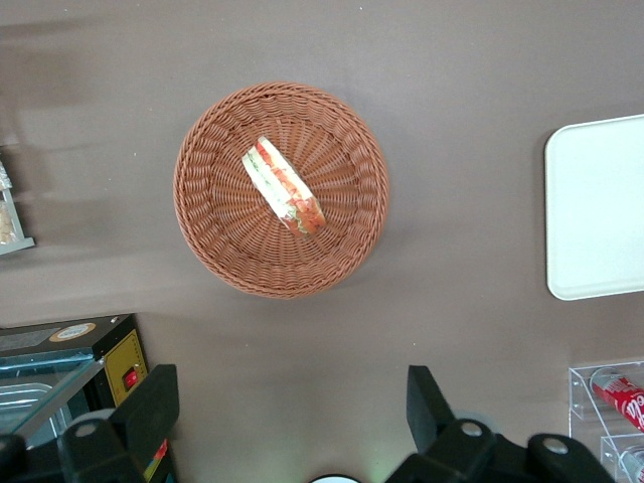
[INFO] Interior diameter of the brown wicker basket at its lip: 0.274 m
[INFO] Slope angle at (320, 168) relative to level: 2°
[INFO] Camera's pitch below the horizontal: 77°
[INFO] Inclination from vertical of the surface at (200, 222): 30°
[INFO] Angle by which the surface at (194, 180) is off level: 63°
